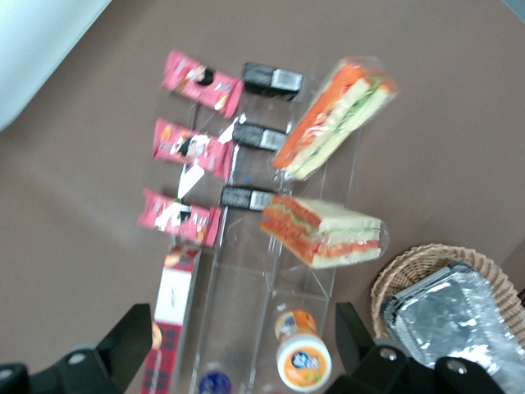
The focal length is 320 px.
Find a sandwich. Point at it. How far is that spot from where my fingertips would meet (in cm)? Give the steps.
Where the fingertips would meet: pixel (246, 306), depth ~ 15.5 cm
Sandwich: pixel (326, 234), depth ~ 29.0 cm
Ahead = object depth - fingertip depth = 29.0 - 15.5 = 13.5 cm
Right of the fingertips ~ 6.5 cm
Down from the fingertips ~ -1.9 cm
Total distance = sqrt(ahead**2 + right**2 + down**2) = sqrt(13.5**2 + 6.5**2 + (-1.9)**2) = 15.1 cm
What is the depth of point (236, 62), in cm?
52.6
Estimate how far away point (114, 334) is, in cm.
11.1
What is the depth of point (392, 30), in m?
0.527
